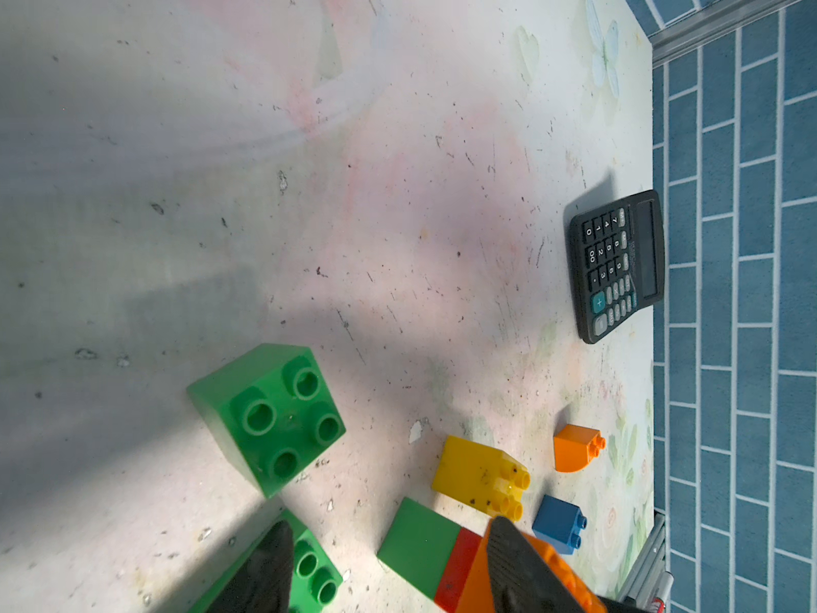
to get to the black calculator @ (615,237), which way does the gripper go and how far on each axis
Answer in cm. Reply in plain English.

Move the gripper 22.6cm to the right, 0.9cm up and 28.4cm forward.

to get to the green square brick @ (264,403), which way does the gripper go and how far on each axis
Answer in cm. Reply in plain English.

Move the gripper 3.5cm to the left, 2.7cm up and 1.5cm forward.

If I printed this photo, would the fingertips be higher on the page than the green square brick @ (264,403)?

No.

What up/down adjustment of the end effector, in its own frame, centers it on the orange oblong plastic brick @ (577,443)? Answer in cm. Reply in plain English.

The up/down offset of the orange oblong plastic brick @ (577,443) from the tool axis, in gripper coordinates, is 12.9cm down.

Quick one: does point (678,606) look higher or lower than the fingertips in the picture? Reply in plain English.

Point (678,606) is lower in the picture.

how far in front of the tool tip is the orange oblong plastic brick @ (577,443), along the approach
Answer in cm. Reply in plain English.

16.0cm from the fingertips.

